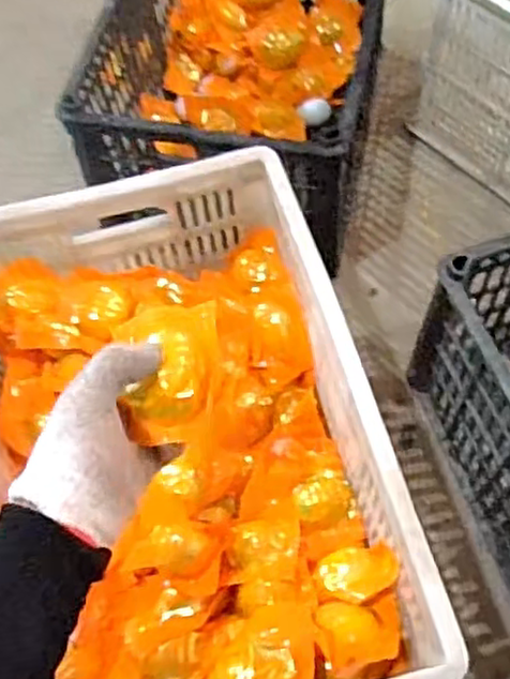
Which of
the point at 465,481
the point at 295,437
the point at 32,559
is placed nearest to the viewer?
the point at 32,559

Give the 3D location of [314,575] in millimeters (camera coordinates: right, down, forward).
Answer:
(47, 186, 582)

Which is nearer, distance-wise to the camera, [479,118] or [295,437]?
[295,437]

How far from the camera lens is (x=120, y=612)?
611 mm

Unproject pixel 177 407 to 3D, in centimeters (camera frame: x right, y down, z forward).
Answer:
(-4.8, 4.2, 45.5)

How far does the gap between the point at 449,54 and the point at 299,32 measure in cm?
22.2

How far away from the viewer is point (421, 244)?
935mm

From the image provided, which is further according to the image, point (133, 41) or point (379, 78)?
point (379, 78)

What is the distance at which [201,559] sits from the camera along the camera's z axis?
60.4 centimetres

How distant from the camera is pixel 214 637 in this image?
573mm

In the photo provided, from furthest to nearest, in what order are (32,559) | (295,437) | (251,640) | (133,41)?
(133,41) → (295,437) → (251,640) → (32,559)

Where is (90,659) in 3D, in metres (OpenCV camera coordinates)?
(-0.127, 0.247, 0.580)

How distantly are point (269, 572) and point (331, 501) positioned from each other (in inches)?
3.26

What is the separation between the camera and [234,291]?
29.97 inches

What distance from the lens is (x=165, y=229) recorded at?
719 millimetres

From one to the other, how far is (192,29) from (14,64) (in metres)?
0.29

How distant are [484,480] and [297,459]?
209 mm

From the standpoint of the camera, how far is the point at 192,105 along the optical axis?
975 millimetres

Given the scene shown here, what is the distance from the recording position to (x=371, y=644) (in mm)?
535

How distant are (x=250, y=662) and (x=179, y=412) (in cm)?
20.0

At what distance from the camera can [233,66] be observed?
39.65 inches

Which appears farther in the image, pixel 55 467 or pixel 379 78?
pixel 379 78

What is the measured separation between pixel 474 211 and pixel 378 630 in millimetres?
576
